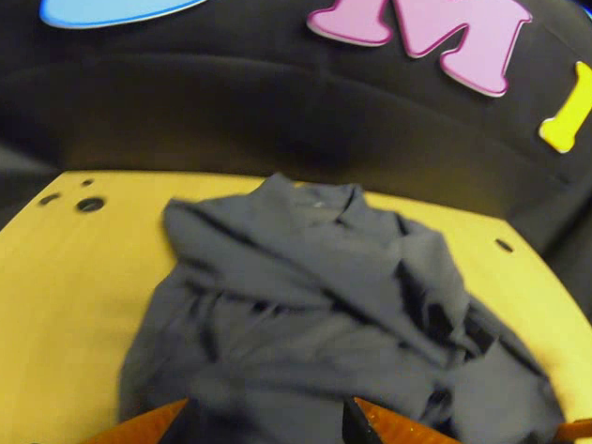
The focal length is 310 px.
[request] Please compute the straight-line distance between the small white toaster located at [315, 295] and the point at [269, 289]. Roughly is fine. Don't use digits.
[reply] Not found
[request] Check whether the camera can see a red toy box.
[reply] No
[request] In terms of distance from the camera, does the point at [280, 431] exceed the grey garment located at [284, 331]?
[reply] No
